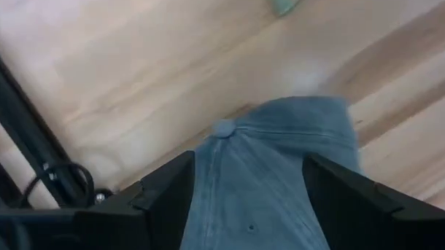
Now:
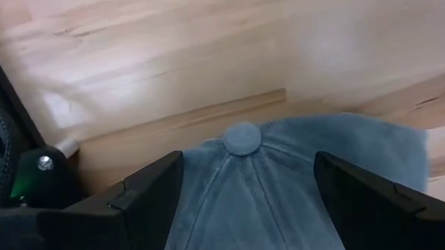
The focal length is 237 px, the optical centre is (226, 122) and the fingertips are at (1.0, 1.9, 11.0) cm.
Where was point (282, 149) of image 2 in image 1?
[250, 128]
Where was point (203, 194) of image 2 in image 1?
[210, 172]
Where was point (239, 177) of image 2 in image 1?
[229, 150]
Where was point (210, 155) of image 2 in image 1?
[208, 144]
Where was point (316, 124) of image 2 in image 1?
[270, 108]
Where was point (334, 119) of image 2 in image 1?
[280, 102]
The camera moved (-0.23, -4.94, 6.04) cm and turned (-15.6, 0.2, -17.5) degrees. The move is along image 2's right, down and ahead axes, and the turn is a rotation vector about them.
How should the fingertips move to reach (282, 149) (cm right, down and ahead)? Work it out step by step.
Match in image 1: (250, 128)
Lens distortion: small
Without the rotation = (250, 128) rotated by (15.6, -0.2, 17.5) degrees = (257, 70)
Shift in y = 70 - 149 = -79 px
Pixels from centre = 70 - 122 = -52 px
Depth = (focal length · move down - pixels from centre · move ahead) / shift = (237 · (-4.94) - (-52) · 6.04) / (-79) = (-1170.78 - (-314.08)) / (-79) = -856.7 / (-79) = 10.8 cm
Right of the camera = (x - centre x) · depth / focal length = (282 - 226) · 10.8 / 237 = 2.6 cm
Down from the camera = (y - centre y) · depth / focal length = (149 - 122) · 10.8 / 237 = 1.2 cm
Offset = (right, down, depth) - fingertips = (2.6, 1.2, 10.8) - (1.0, 1.9, 11.0) = (1.6, -0.7, -0.2) cm
Between the fingers? yes
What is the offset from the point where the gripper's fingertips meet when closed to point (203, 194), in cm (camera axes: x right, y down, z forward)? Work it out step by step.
Match in image 1: (210, 172)
Lens distortion: small
Without the rotation = (210, 172) rotated by (15.6, -0.2, 17.5) degrees = (205, 101)
Shift in y = 101 - 194 = -93 px
Pixels from centre = 101 - 122 = -21 px
Depth = (focal length · move down - pixels from centre · move ahead) / shift = (237 · (-4.94) - (-21) · 6.04) / (-93) = (-1170.78 - (-126.84)) / (-93) = -1043.94 / (-93) = 11.2 cm
Right of the camera = (x - centre x) · depth / focal length = (203 - 226) · 11.2 / 237 = -1.1 cm
Down from the camera = (y - centre y) · depth / focal length = (194 - 122) · 11.2 / 237 = 3.4 cm
Offset = (right, down, depth) - fingertips = (-1.1, 3.4, 11.2) - (1.0, 1.9, 11.0) = (-2.1, 1.5, 0.2) cm
Between the fingers? maybe
